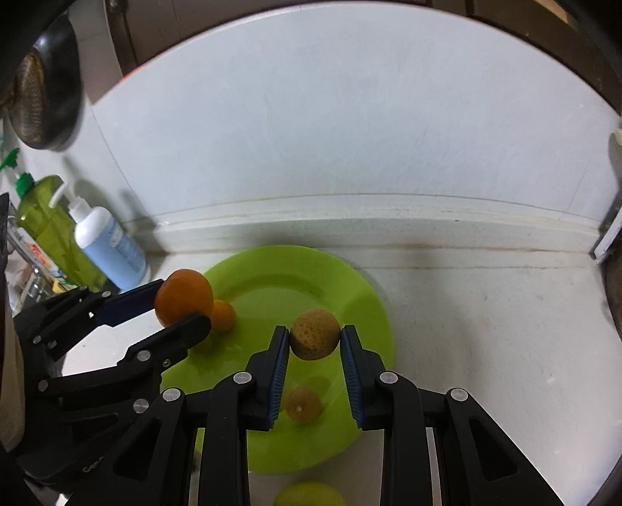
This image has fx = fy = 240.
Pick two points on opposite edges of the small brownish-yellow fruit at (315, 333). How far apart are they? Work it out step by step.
Actual size ≈ 2.6 cm
Endpoints: (315, 309), (315, 359)
Size in the image = 359 − 309 = 50 px
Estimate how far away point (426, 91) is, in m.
0.135
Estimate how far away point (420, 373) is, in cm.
17.4
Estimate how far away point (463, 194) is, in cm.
20.6
